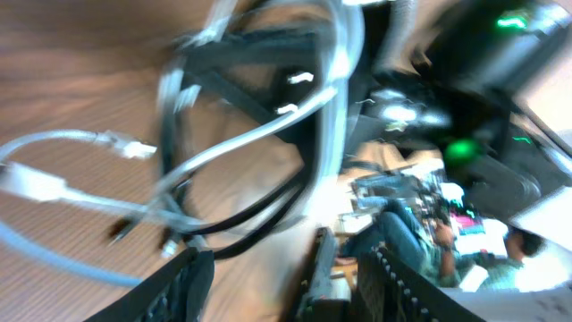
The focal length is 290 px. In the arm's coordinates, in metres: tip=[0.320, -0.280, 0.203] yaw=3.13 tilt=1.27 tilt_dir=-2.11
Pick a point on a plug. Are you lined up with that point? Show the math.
Plug: at (27, 182)
Spot straight below the gripper: (11, 292)
Gap right in the picture ~ -0.020 m (measured in the arm's xy plane; from this camera angle, the point appears right of the landing spot)
Gap up in the picture ~ 0.072 m
Picture right, in the arm's axes = (cos(yaw), sin(yaw)) = (cos(3.13), sin(3.13)) = (-1.000, 0.012)
Picture up, in the arm's axes = (-sin(yaw), cos(yaw)) = (-0.012, -1.000)
Move = gap right * picture right + gap up * picture up = -0.020 * (-1.000, 0.012) + 0.072 * (-0.012, -1.000) = (0.019, -0.072) m
Target = tip + move = (0.320, -0.280) + (0.019, -0.072) = (0.339, -0.352) m
Distance to move = sqrt(0.019**2 + (-0.072)**2) = 0.074 m
Lined up (within 0.02 m)? 0.074 >= 0.02, so no
